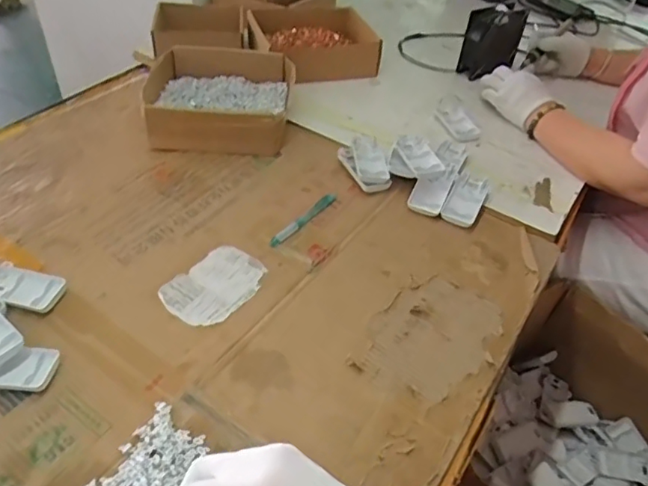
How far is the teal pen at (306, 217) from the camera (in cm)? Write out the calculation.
Opposite edges: (270, 246), (334, 194)
Real size across the line of sight ≈ 10.8 cm
Size in the image = √((334 - 270)² + (246 - 194)²) = 82 px
Focal length ≈ 540 px
Depth = focal length × real size / size in the image = 540 × 10.8 / 82 = 71.1 cm
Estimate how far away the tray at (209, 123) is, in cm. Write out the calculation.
Opposite edges: (141, 95), (290, 95)
Real size across the line of sight ≈ 23.2 cm
Size in the image = 290 - 141 = 149 px
Depth = focal length × real size / size in the image = 540 × 23.2 / 149 = 84.1 cm
